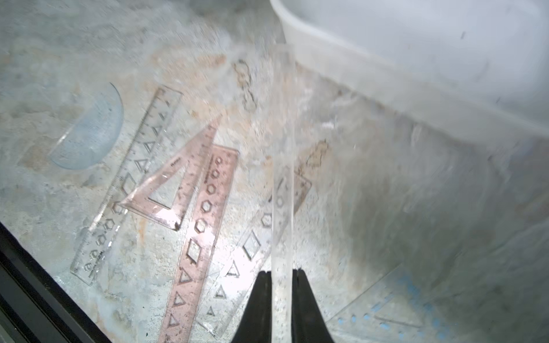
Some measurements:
How far does the camera sit from the pinkish set square at (x=173, y=184) in centimeters? Answer: 20.1
Need depth of pixel (x=262, y=160) from the camera. Use centimeters. Answer: 19.4
need distance pixel (x=368, y=96) to the pinkish long strip at (x=200, y=236)
Use centimeters. Answer: 20.8
What is the distance between the bluish half-round protractor at (x=89, y=134) and pixel (x=388, y=248), measured point to point in centimeters? Answer: 33.1
what depth is pixel (x=152, y=42) at
Use centimeters. Answer: 21.6
Depth difference? the bluish half-round protractor at (x=89, y=134) vs. pixel (x=388, y=248). Use centimeters. Answer: 4.6
